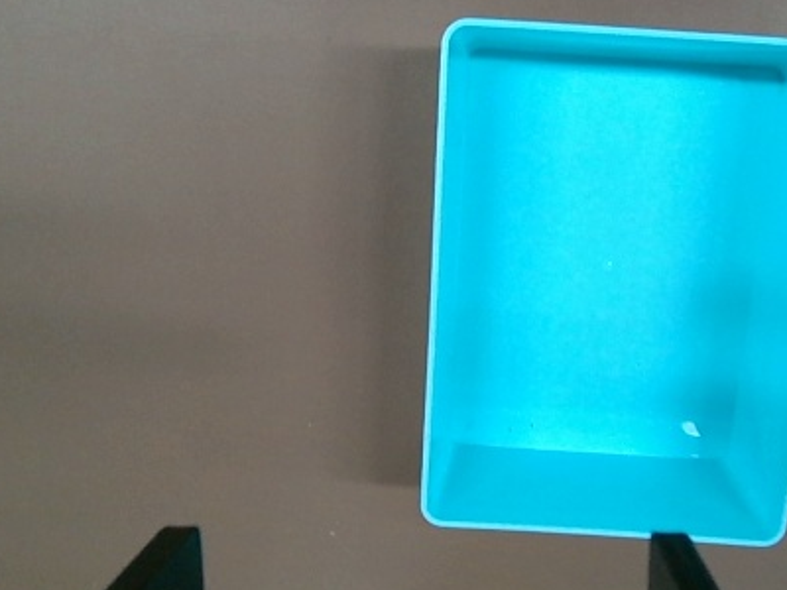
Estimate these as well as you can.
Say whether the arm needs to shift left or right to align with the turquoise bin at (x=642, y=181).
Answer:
right
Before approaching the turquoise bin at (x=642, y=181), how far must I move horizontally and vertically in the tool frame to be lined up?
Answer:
right 0.129 metres; up 0.080 metres
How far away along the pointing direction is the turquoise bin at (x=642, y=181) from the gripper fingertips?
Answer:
approx. 0.393 metres
